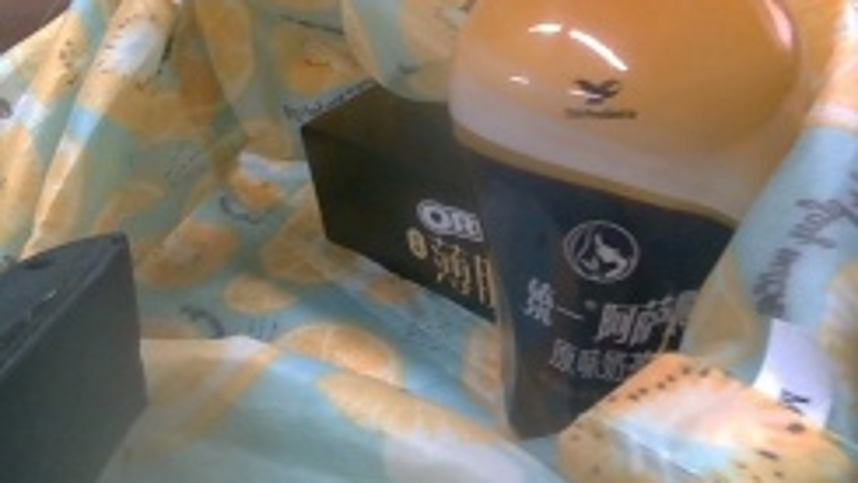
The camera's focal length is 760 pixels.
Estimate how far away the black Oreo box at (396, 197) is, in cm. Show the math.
Physical size ≈ 7.0 cm
Endpoints: (369, 87), (417, 281)
Size in pixels = √((417 − 369)² + (281 − 87)²) = 200 px
Depth = focal length × physical size ÷ size in pixels = 760 × 7.0 ÷ 200 = 26.6 cm
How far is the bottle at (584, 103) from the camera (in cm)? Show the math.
Physical size ≈ 5.3 cm
Endpoints: (457, 127), (798, 63)
Size in pixels = √((798 − 457)² + (127 − 63)²) = 347 px
Depth = focal length × physical size ÷ size in pixels = 760 × 5.3 ÷ 347 = 11.6 cm
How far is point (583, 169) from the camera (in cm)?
11.4
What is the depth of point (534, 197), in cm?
12.1
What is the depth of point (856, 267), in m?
0.103
